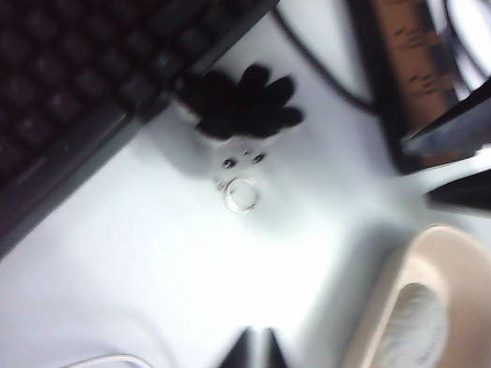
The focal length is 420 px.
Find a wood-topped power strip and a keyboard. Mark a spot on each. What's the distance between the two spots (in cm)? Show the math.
Wood-topped power strip: pixel (405, 63), depth ≈ 35.5 cm
Keyboard: pixel (102, 21), depth ≈ 24.3 cm
Difference in the image plane ≈ 20.1 cm
Depth difference = 35.5 − 24.3 = 11.2 cm
Total distance = √(difference in the image plane² + depth difference²) = √(20.1² + 11.2²) = 23.0 cm
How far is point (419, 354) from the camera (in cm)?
28.8
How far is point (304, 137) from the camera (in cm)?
33.8
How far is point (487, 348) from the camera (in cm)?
33.3
